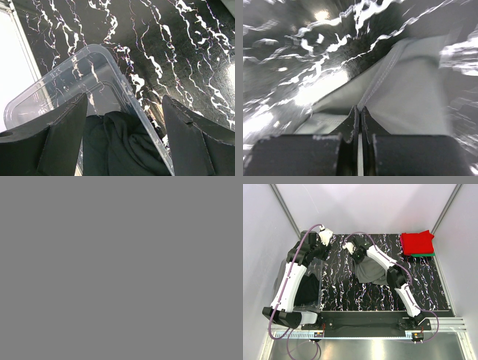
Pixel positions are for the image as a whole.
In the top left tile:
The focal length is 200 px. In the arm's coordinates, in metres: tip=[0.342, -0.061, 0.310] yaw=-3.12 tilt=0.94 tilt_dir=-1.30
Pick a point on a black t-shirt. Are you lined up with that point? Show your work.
Black t-shirt: pixel (121, 153)
Spot straight below the gripper: (168, 86)
Gap right in the picture ≈ -0.079 m
Gap up in the picture ≈ -0.127 m
Picture right, in the arm's axes = (cos(yaw), sin(yaw)) = (cos(-3.12), sin(-3.12)) = (-1.000, -0.022)
Picture up, in the arm's axes = (-sin(yaw), cos(yaw)) = (0.022, -1.000)
Move = gap right · picture right + gap up · picture up = -0.079 · (-1.000, -0.022) + (-0.127) · (0.022, -1.000) = (0.076, 0.129) m
Goal = tip + move = (0.342, -0.061) + (0.076, 0.129) = (0.418, 0.068) m
Length of the move = √(0.076² + 0.129²) = 0.150 m
Lined up (within 0.02 m)? 0.150 ≥ 0.02, so no
